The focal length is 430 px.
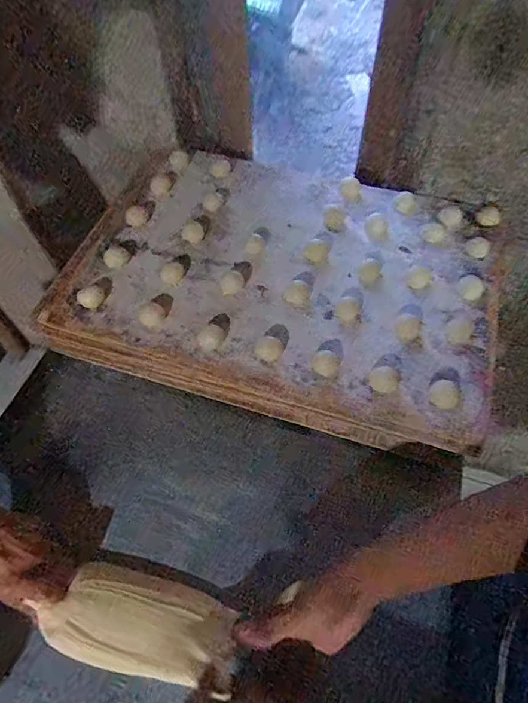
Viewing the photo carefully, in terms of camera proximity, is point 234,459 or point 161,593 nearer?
point 161,593

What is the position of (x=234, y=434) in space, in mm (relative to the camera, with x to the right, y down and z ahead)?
(-41, 114, 584)

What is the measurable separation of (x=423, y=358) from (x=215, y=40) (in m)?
0.614

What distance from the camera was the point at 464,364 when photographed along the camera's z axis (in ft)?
1.799

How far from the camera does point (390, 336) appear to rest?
0.576m

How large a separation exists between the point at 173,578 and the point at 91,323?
345 mm

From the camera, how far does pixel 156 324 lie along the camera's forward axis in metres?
0.591

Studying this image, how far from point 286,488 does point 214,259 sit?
0.352m

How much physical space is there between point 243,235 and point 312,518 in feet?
1.430

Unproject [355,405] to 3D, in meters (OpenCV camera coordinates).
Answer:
(0.112, 0.066, 0.522)

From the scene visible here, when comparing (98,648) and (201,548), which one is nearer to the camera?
(98,648)

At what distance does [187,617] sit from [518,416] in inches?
16.90

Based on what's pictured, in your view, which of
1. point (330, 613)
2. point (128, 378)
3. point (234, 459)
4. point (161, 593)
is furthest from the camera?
point (128, 378)

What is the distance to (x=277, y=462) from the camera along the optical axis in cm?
55.8

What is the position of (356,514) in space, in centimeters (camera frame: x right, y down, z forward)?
(10.3, 18.2, 47.3)

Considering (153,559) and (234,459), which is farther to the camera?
(234,459)

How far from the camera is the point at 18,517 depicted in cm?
49.6

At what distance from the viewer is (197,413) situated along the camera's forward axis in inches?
23.67

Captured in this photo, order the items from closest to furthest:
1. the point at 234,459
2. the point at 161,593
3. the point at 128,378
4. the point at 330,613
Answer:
the point at 330,613 < the point at 161,593 < the point at 234,459 < the point at 128,378

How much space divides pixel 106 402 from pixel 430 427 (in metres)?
0.439

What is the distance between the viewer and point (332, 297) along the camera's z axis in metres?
0.610

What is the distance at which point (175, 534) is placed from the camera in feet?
1.700

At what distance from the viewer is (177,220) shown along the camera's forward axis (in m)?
0.695
